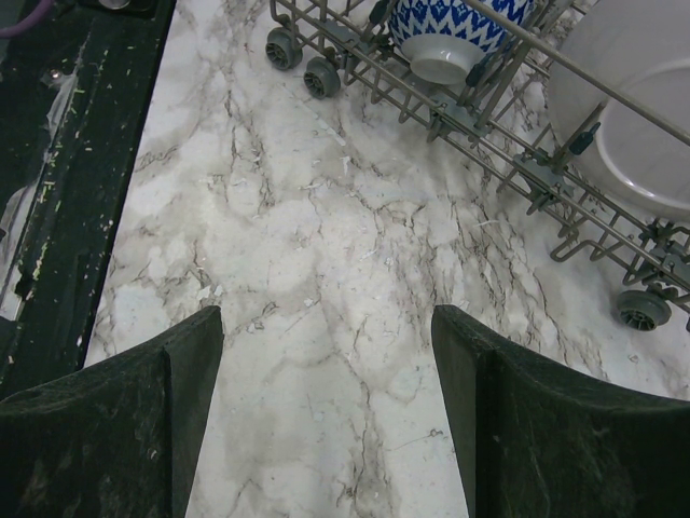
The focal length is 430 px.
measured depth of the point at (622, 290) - 359 millimeters.
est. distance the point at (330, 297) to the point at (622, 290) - 250 millimeters.
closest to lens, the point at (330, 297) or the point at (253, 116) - The point at (330, 297).
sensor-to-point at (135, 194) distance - 338 millimeters.
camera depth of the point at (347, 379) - 307 millimeters.
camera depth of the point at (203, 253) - 328 millimeters.
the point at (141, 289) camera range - 312 millimeters.
